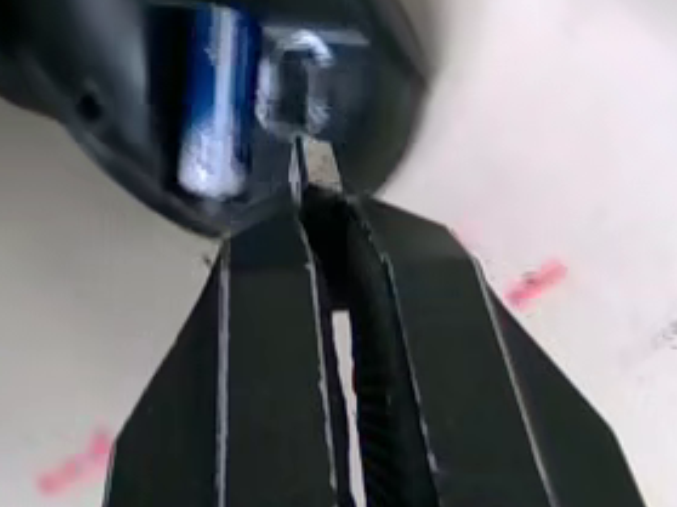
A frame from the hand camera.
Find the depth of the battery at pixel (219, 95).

16.3 cm

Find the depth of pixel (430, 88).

17.9 cm

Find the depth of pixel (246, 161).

17.0 cm

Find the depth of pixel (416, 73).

17.2 cm

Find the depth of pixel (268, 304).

7.5 cm

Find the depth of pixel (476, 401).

6.9 cm

